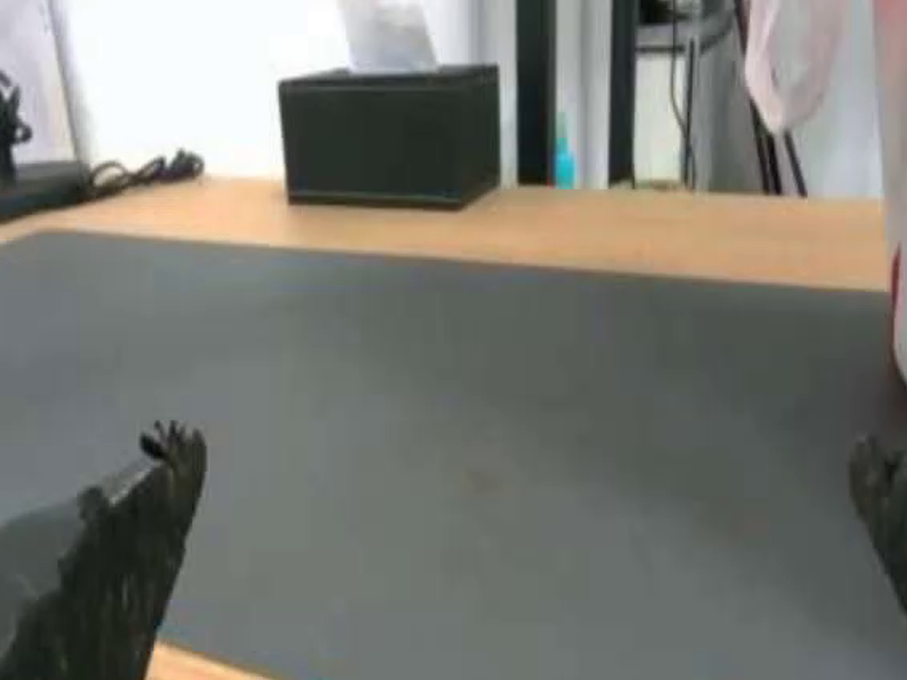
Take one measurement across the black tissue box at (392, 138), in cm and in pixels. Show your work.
True size ≈ 22.7 cm
Endpoints: (282, 141), (498, 136)
Apparent size = sqrt((498 - 282)^2 + (141 - 136)^2) = 216 px
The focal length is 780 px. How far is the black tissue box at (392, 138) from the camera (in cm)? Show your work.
Depth = focal length * true size / apparent size = 780 * 22.7 / 216 = 82.0 cm
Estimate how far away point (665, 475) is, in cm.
36.3
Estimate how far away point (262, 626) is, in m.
0.30
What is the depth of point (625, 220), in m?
0.71
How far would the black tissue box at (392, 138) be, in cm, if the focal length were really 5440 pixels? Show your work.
Depth = focal length * true size / apparent size = 5440 * 22.7 / 216 = 571.7 cm
